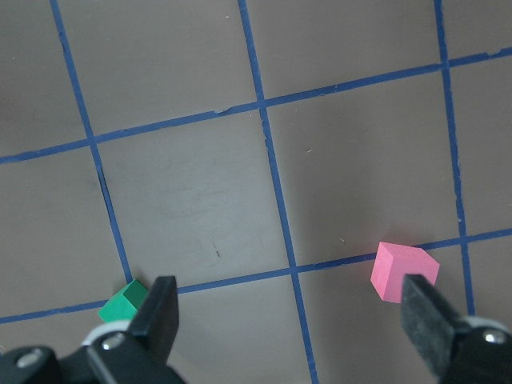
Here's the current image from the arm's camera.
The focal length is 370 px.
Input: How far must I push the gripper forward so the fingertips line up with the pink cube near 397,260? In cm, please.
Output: About 28.8 cm.
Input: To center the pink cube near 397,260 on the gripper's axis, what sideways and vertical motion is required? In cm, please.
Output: 14.8 cm to the right, 10.8 cm down.
